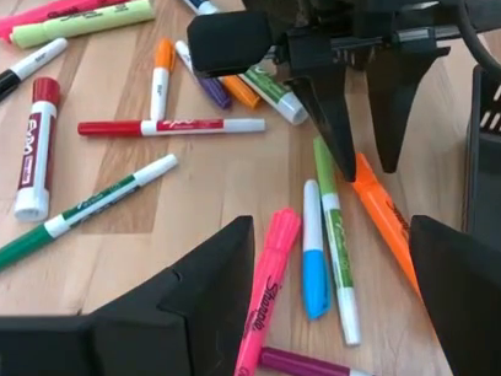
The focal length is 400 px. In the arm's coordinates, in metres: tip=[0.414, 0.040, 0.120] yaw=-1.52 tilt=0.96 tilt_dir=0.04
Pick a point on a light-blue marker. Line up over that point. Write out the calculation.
Light-blue marker: pixel (313, 262)
Going straight down, the gripper lands at: (310, 332)
Error right in the picture ≈ 0.002 m
Error up in the picture ≈ 0.036 m
Picture right, in the arm's axes = (cos(yaw), sin(yaw)) = (cos(-1.52), sin(-1.52)) = (0.051, -0.999)
Picture up, in the arm's axes = (-sin(yaw), cos(yaw)) = (0.999, 0.051)
Move = error right × picture right + error up × picture up = 0.002 × (0.051, -0.999) + 0.036 × (0.999, 0.051) = (0.036, 0.000) m
Goal = tip + move = (0.414, 0.040) + (0.036, 0.000) = (0.450, 0.040) m
Length of the move = √(0.036² + 0.000²) = 0.036 m
Lined up to begin with (within 0.02 m)? 0.036 ≥ 0.02, so no
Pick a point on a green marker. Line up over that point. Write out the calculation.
Green marker: pixel (46, 232)
Going straight down, the gripper lands at: (310, 332)
Error right in the picture ≈ -0.162 m
Error up in the picture ≈ 0.055 m
Picture right, in the arm's axes = (cos(yaw), sin(yaw)) = (cos(-1.52), sin(-1.52)) = (0.051, -0.999)
Picture up, in the arm's axes = (-sin(yaw), cos(yaw)) = (0.999, 0.051)
Move = error right × picture right + error up × picture up = -0.162 × (0.051, -0.999) + 0.055 × (0.999, 0.051) = (0.047, 0.165) m
Goal = tip + move = (0.414, 0.040) + (0.047, 0.165) = (0.461, 0.205) m
Length of the move = √(0.047² + 0.165²) = 0.172 m
Lined up to begin with (within 0.02 m)? 0.172 ≥ 0.02, so no
